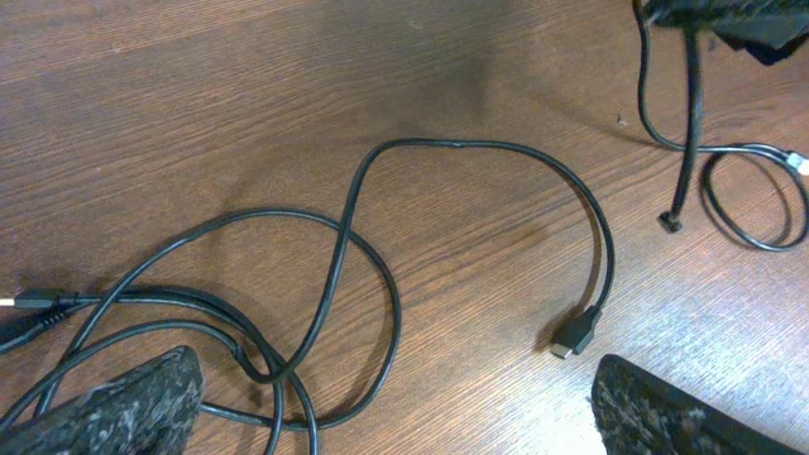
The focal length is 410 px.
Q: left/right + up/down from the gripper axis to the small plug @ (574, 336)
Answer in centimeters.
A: right: 12.7 / down: 13.5
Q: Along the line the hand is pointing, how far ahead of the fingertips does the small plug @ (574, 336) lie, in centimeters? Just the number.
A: 16.8
